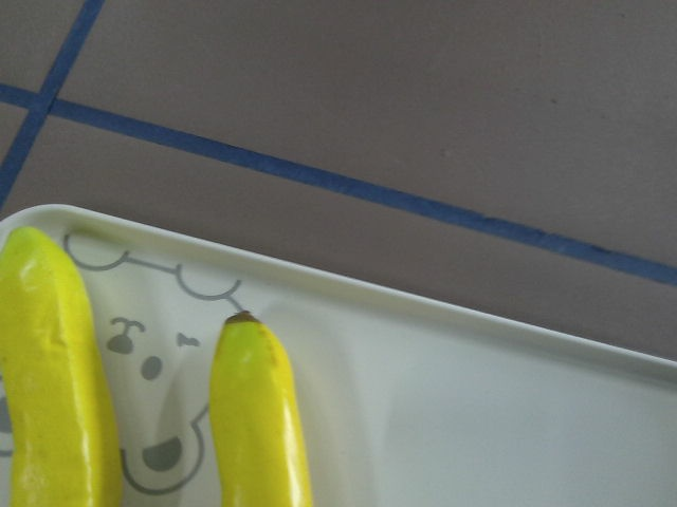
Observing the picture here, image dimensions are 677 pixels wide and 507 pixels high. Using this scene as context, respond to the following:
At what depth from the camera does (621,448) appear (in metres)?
0.225

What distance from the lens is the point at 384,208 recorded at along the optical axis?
24.9cm

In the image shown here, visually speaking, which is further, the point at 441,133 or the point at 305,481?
the point at 441,133

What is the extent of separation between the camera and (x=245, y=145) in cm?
25.3

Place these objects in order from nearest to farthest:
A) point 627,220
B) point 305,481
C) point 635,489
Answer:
1. point 305,481
2. point 635,489
3. point 627,220

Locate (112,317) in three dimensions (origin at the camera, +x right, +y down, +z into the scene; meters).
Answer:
(-0.103, 0.028, 0.225)

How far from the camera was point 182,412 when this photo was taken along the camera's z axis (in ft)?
0.712

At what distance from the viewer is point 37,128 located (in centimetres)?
24.8

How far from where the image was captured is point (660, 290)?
248mm

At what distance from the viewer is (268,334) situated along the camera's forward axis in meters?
0.202

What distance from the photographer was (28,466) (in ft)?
0.594

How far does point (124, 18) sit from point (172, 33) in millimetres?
28

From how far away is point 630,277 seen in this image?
0.816 ft

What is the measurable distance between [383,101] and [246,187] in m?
0.087

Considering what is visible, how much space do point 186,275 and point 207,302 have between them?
1.7 centimetres

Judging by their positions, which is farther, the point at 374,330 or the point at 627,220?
the point at 627,220

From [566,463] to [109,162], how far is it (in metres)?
0.260

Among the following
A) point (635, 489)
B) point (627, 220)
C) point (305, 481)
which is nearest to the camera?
point (305, 481)

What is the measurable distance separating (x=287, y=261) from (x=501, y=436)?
12.8 cm

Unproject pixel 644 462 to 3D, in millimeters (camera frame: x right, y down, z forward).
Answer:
(140, 95, 225)

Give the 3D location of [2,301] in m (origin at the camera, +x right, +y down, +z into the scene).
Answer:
(-0.134, 0.018, 0.195)

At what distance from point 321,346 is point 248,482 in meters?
0.068

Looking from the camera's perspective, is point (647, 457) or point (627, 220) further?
point (627, 220)
